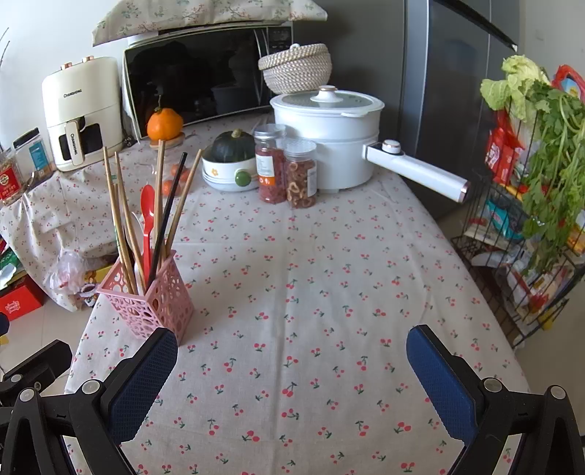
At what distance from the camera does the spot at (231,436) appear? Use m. 0.218
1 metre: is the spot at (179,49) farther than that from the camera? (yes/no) no
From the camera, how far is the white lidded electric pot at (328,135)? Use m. 0.460
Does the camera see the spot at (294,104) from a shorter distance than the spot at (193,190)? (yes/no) yes
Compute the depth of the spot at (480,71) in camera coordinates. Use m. 0.621
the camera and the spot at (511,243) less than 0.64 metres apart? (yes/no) yes
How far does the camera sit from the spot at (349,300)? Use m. 0.353
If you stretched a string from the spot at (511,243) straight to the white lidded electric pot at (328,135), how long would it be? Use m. 0.417
